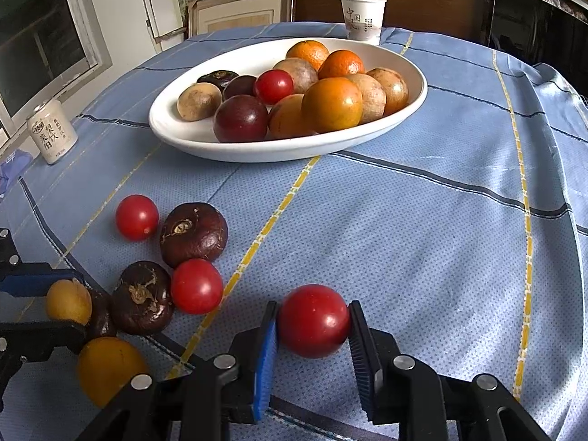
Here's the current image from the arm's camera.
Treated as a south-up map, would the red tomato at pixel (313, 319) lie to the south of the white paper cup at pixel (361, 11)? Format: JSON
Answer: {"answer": "no"}
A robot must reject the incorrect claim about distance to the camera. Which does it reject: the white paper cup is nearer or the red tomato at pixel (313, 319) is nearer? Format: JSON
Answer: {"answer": "the white paper cup is nearer"}
